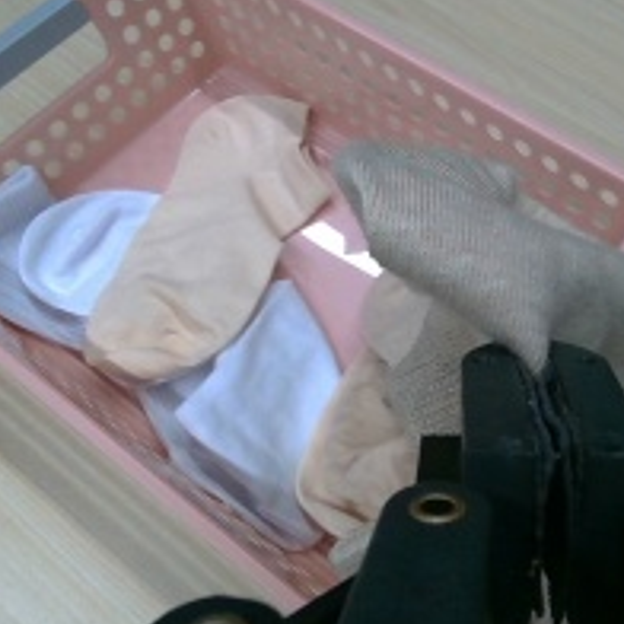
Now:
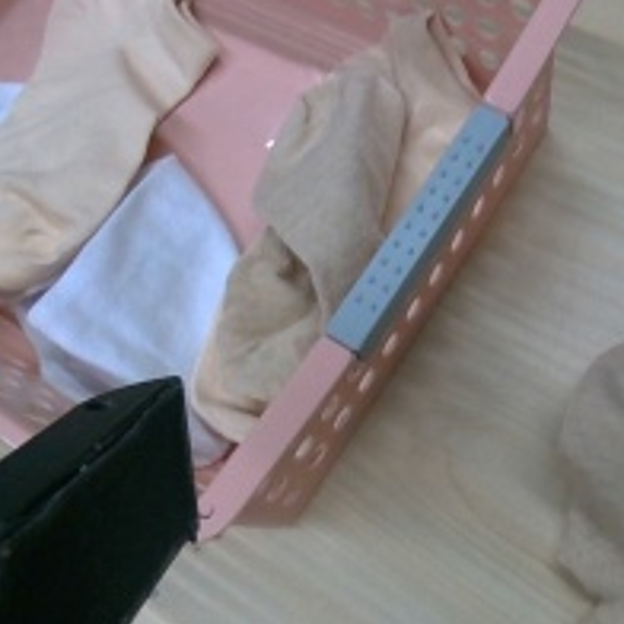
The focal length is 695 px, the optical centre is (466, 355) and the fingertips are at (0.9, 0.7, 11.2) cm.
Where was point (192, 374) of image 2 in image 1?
[297, 472]
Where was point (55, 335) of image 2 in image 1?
[197, 431]
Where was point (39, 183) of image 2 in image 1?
[182, 292]
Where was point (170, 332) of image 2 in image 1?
[280, 434]
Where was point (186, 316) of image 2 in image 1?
[293, 422]
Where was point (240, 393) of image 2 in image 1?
[340, 495]
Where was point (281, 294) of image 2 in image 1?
[385, 417]
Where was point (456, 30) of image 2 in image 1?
[545, 198]
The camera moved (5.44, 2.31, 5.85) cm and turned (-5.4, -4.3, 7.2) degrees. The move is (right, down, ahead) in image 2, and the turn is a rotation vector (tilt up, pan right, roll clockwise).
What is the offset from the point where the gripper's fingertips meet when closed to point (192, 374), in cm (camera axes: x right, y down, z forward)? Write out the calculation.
Match in image 1: (297, 472)
Lens distortion: small
Without the rotation = (297, 472) rotated by (5.4, 4.3, -7.2) degrees = (364, 421)
Parallax in x = 364 − 192 = 172 px
Pixels from centre = 364 − 466 = -102 px
Depth = (focal length × move right − pixels from centre × move ahead) / parallax = (695 × 5.44 − (-102) × 5.85) / 172 = (3780.8 − (-596.7)) / 172 = 4377.5 / 172 = 25.5 cm
Right of the camera = (x − centre x) × depth / focal length = (192 − 466) × 25.5 / 695 = -10.1 cm
Down from the camera = (y − centre y) × depth / focal length = (374 − 355) × 25.5 / 695 = 0.7 cm
From the fingertips = (right, down, depth) − fingertips = (-10.1, 0.7, 25.5) − (0.9, 0.7, 11.2) = (-11.0, 0.0, 14.3) cm
Between the fingers? no
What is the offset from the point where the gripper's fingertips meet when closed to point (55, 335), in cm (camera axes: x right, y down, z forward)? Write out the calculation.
Match in image 1: (197, 431)
Lens distortion: small
Without the rotation = (197, 431) rotated by (5.4, 4.3, -7.2) degrees = (264, 393)
Parallax in x = 264 − 55 = 209 px
Pixels from centre = 264 − 466 = -202 px
Depth = (focal length × move right − pixels from centre × move ahead) / parallax = (695 × 5.44 − (-202) × 5.85) / 209 = (3780.8 − (-1181.7)) / 209 = 4962.5 / 209 = 23.7 cm
Right of the camera ≈ -14.2 cm
Down from the camera ≈ -0.7 cm
From the fingertips = (right, down, depth) − fingertips = (-14.2, -0.7, 23.7) − (0.9, 0.7, 11.2) = (-15.1, -1.4, 12.5) cm
Between the fingers? no
